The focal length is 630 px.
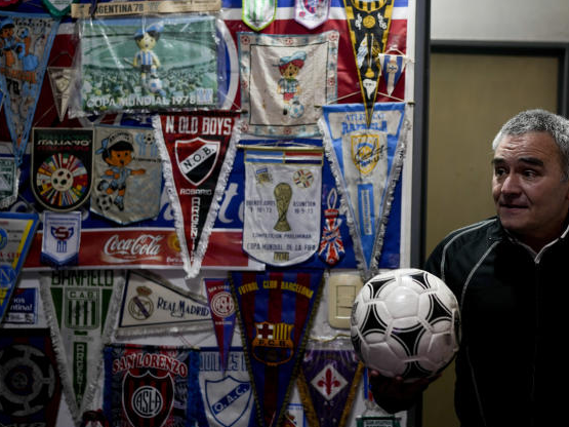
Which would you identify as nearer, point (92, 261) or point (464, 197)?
point (92, 261)

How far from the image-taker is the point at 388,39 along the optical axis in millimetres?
2270

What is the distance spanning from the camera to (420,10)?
227 cm

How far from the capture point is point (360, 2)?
2277mm

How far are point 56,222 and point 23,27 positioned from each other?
2.44 ft

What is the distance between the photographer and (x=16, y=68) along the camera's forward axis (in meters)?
2.51

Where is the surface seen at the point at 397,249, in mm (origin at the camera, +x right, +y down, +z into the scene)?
(408, 132, 2266)

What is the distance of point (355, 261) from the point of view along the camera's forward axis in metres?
2.29

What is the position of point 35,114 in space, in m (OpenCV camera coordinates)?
(-0.93, -0.37, 2.51)

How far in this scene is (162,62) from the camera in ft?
7.90

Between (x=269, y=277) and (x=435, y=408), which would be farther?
(x=435, y=408)

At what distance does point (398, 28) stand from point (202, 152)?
850 mm

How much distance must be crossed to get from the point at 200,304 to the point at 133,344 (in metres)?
0.29

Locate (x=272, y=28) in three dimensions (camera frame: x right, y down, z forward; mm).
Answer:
(-42, -684, 2357)

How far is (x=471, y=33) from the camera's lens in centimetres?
327

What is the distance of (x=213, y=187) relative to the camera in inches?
94.0

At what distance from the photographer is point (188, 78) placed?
2.38 meters

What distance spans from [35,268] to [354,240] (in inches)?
47.1

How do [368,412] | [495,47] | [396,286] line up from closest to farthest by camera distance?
[396,286] → [368,412] → [495,47]

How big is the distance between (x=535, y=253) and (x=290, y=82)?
1.09m

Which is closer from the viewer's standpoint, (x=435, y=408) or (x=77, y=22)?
(x=77, y=22)

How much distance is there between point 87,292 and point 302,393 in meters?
0.89

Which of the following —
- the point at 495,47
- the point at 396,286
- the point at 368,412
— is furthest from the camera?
the point at 495,47
